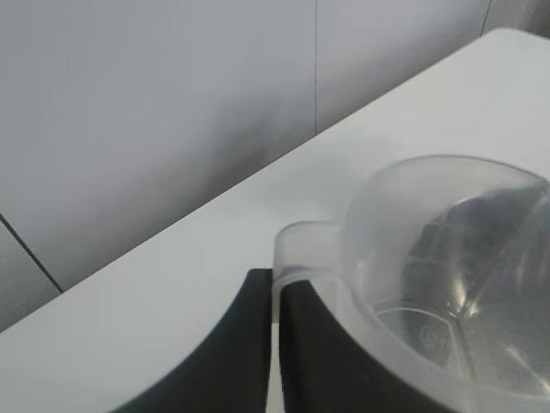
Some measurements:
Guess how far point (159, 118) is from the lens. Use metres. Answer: About 0.452m from the camera.
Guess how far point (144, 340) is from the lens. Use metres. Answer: About 0.387m from the camera.
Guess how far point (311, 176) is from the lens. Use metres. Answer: About 0.517m from the camera.
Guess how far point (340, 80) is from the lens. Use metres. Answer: About 0.615m from the camera.
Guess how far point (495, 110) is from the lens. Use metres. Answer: About 0.545m from the camera.
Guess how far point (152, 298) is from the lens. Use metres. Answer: About 0.419m from the camera.
